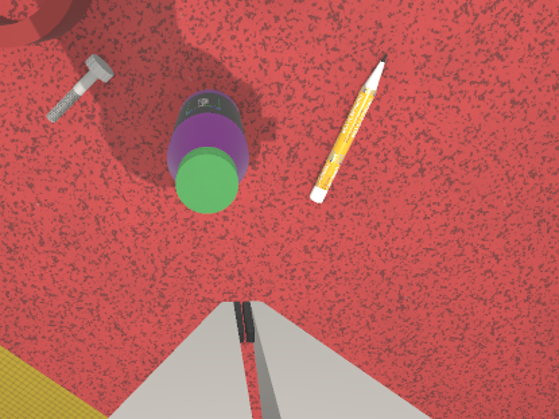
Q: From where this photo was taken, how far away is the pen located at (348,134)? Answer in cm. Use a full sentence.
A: The camera's distance to the pen located at (348,134) comes out to 35.5 centimetres.
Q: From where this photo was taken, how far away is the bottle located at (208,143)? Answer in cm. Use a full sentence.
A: The camera's distance to the bottle located at (208,143) comes out to 23.5 centimetres.
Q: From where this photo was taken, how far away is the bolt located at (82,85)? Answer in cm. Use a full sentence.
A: The camera's distance to the bolt located at (82,85) comes out to 31.3 centimetres.
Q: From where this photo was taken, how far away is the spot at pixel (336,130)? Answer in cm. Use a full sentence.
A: The camera's distance to the spot at pixel (336,130) comes out to 36.4 centimetres.
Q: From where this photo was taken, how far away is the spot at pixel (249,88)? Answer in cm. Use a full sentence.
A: The camera's distance to the spot at pixel (249,88) comes out to 34.3 centimetres.
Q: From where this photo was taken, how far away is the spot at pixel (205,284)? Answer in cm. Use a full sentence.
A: The camera's distance to the spot at pixel (205,284) comes out to 40.2 centimetres.
